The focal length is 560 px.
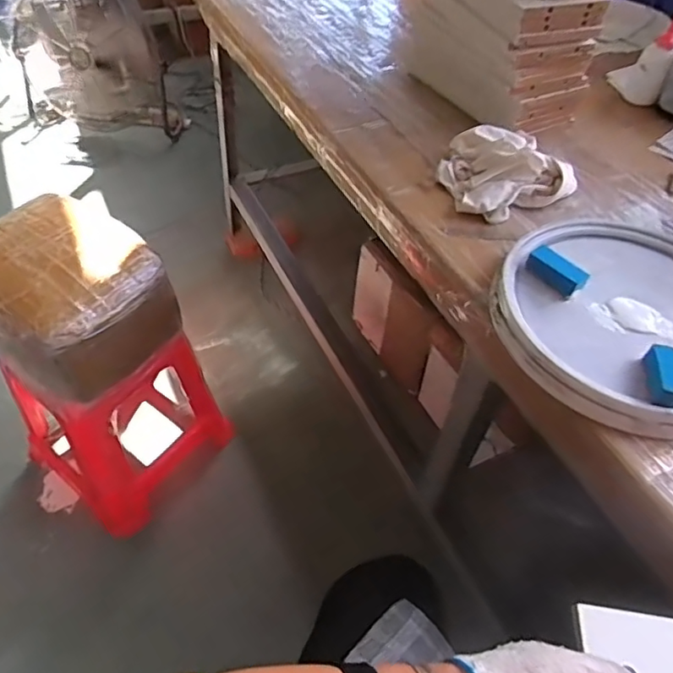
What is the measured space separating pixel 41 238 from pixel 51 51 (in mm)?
1847

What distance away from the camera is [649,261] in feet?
2.418

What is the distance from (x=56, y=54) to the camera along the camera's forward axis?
2.292 metres

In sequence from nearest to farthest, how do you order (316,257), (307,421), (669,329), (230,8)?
(669,329) < (230,8) < (307,421) < (316,257)

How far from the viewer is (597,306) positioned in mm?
673

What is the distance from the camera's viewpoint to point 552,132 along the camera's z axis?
977 mm

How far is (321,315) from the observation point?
55.98 inches

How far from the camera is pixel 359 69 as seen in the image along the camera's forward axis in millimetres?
1125

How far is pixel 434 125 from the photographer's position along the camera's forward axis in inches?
40.02

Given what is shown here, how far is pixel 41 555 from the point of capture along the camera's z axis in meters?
1.240

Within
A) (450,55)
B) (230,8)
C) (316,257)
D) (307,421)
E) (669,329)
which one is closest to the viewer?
(669,329)

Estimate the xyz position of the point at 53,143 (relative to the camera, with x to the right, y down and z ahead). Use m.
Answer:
(-1.248, -0.853, 2.390)

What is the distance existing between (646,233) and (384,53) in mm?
702

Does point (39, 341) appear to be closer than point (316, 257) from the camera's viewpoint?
Yes

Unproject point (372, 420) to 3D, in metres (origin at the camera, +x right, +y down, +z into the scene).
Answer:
(0.079, 0.188, 1.261)

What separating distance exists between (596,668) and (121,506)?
1.009m

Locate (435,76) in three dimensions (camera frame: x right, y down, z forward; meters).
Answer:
(0.194, -0.511, 1.086)

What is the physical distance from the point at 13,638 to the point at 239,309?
107.9 cm

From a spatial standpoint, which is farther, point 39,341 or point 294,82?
point 294,82

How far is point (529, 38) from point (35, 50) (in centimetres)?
225.1

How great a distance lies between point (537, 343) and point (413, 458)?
611mm

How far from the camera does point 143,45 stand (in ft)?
7.278

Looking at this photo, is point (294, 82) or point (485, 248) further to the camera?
point (294, 82)
